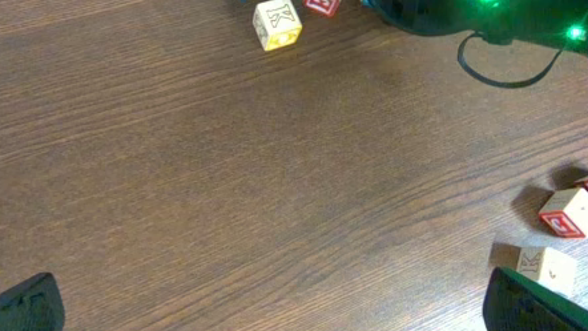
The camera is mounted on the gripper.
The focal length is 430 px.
Measured in 3D, the distance from pixel (326, 309) to pixel (172, 173) is 0.160 m.
Depth comparison of pixel (556, 234) and pixel (201, 318): the farther is pixel (556, 234).
Measured from the camera, pixel (93, 37) is 0.346 m away.
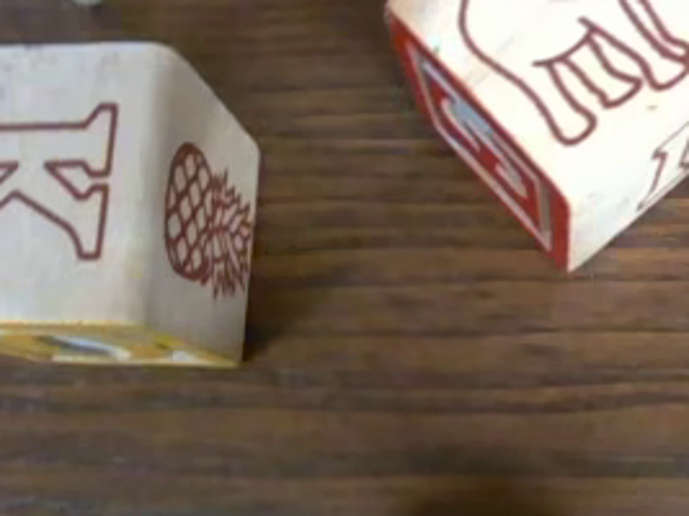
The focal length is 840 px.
Measured in 3D, the distance from pixel (651, 192) to pixel (125, 321) is 0.061 m.
Measured from the camera, pixel (385, 411) is 0.109 m away.
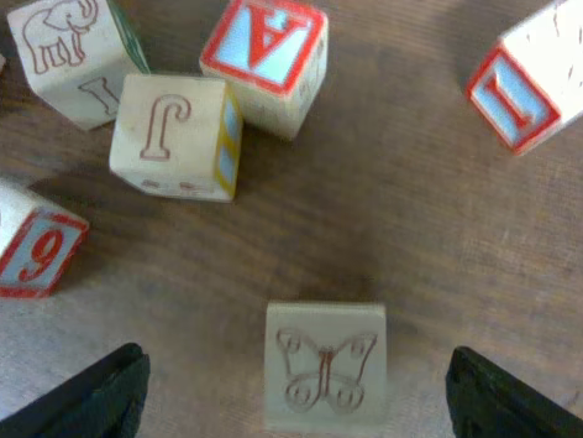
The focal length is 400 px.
Measured in 3D, the distance from pixel (152, 380) to pixel (444, 412) is 0.094 m.
Measured from the camera, pixel (444, 412) is 0.124 m away.
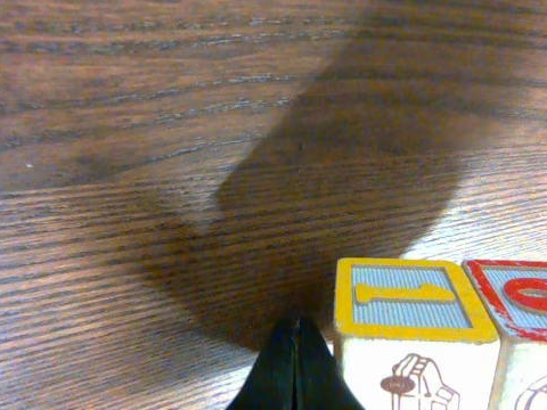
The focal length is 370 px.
Measured in 3D, the distance from pixel (250, 320) to pixel (488, 243) is 0.087 m.
Measured from the camera, pixel (327, 372) is 0.064 m away.
